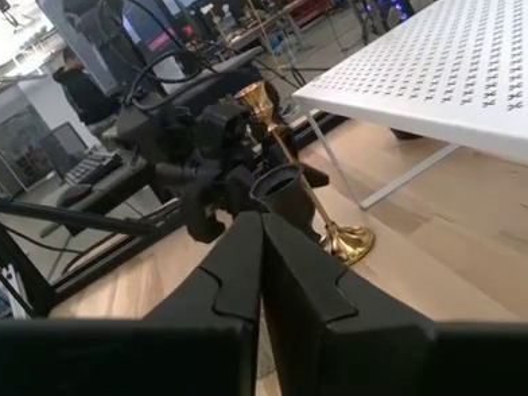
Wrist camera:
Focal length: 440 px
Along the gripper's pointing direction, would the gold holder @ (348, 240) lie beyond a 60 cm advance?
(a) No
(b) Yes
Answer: a
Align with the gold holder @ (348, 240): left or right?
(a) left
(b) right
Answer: b
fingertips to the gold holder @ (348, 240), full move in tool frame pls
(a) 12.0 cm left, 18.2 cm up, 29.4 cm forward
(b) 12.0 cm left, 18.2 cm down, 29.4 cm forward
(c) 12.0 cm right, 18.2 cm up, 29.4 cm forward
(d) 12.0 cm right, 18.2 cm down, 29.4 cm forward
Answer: d
